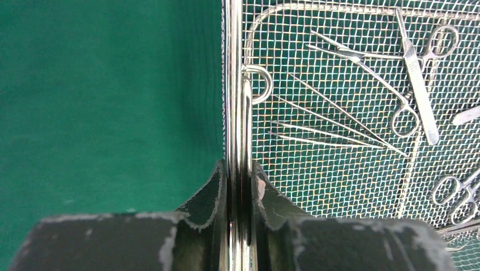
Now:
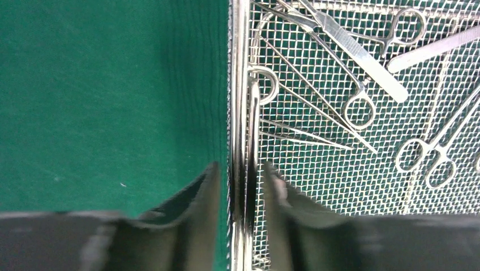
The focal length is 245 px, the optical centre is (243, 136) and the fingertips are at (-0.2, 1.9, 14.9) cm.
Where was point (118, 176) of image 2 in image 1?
[127, 202]
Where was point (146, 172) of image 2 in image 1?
[154, 199]
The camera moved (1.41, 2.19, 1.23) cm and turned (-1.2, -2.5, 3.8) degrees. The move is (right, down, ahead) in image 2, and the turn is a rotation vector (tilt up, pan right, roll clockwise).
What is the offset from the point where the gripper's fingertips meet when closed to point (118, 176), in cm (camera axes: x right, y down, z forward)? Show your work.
Same point in image 1: (127, 202)
Lens distortion: small
With the camera's turn undone = (127, 202) rotated by (1.2, 2.5, -3.8) degrees = (145, 202)
Disparity in x = 145 - 118 = 27 px
Pixels from centre = 145 - 243 = -98 px
Depth = (focal length * move right - pixels from centre * move ahead) / disparity = (245 * 1.41 - (-98) * 1.23) / 27 = (345.45 - (-120.54)) / 27 = 465.99 / 27 = 17.3 cm
Right of the camera: about -9.0 cm
Down from the camera: about 2.9 cm
From the fingertips = (right, down, depth) - fingertips = (-9.0, 2.9, 17.3) - (-0.2, 1.9, 14.9) = (-8.8, 1.0, 2.4) cm
Between the fingers? no
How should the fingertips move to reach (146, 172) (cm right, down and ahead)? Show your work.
Same point in image 1: (154, 199)
Lens distortion: small
With the camera's turn undone = (154, 199) rotated by (1.2, 2.5, -3.8) degrees = (170, 198)
Disparity in y = 198 - 172 = 26 px
Pixels from centre = 198 - 136 = 62 px
Depth = (focal length * move down - pixels from centre * move ahead) / disparity = (245 * 2.19 - 62 * 1.23) / 26 = (536.55 - 76.26) / 26 = 460.29 / 26 = 17.7 cm
Right of the camera = (x - centre x) * depth / focal length = (146 - 243) * 17.7 / 245 = -7.0 cm
Down from the camera = (y - centre y) * depth / focal length = (172 - 136) * 17.7 / 245 = 2.6 cm
From the fingertips = (right, down, depth) - fingertips = (-7.0, 2.6, 17.7) - (-0.2, 1.9, 14.9) = (-6.8, 0.7, 2.8) cm
Between the fingers? no
